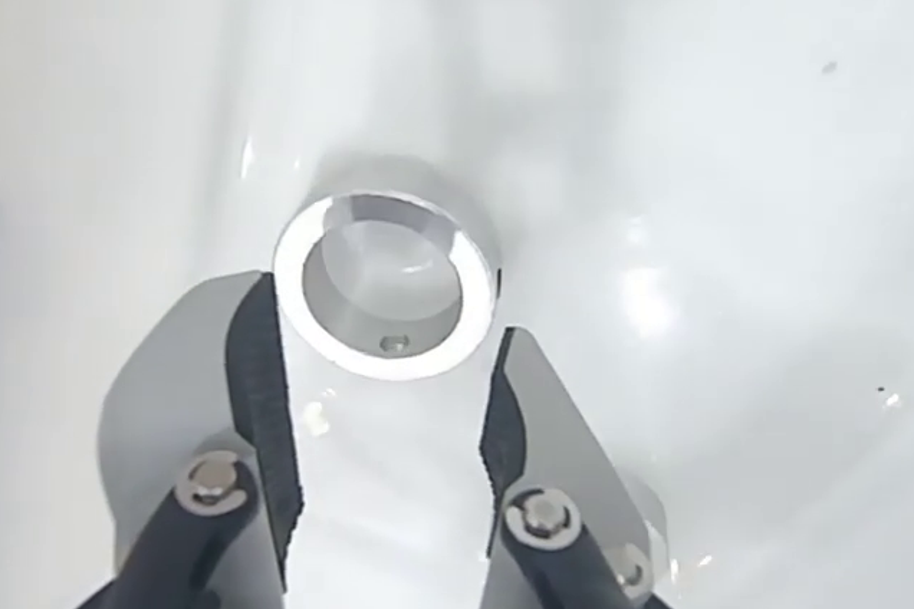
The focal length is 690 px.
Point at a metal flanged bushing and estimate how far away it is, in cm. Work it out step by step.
Pixel: (385, 269)
Edges: (313, 197), (471, 355)
Span in the image = √((471 - 313)² + (355 - 197)²) = 223 px
Physical span ≈ 5.1 cm
Distance = focal length · physical span / span in the image = 690 · 5.1 / 223 = 15.8 cm
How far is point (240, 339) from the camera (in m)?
0.110
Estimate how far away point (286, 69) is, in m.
0.141
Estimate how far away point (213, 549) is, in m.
0.081
